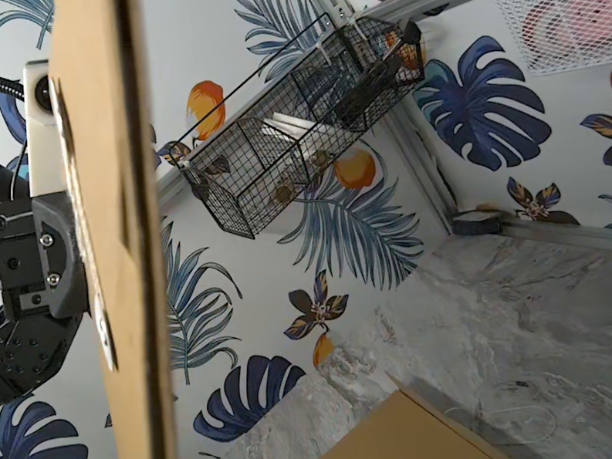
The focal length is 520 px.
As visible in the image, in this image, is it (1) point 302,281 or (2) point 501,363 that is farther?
(1) point 302,281

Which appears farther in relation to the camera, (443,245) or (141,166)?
(443,245)

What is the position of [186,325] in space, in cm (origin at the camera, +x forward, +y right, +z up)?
(86.0, -20.9, -15.3)

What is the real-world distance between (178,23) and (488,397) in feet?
2.161

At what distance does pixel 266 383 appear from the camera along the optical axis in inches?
37.40

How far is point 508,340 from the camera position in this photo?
0.778 m

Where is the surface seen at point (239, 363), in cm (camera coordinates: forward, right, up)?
(91.9, -12.6, -22.4)

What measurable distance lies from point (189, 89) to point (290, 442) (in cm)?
54.2

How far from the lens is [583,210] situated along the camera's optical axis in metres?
0.890

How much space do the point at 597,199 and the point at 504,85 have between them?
201 millimetres

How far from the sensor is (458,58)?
854 mm

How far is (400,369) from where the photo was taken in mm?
828

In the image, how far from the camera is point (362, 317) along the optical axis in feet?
3.415

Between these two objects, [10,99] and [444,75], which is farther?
[444,75]

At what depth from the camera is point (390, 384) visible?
81.2 centimetres

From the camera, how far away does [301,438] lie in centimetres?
80.7

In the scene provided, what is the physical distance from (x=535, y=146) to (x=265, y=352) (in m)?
0.517

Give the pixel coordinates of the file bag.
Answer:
[116, 188]
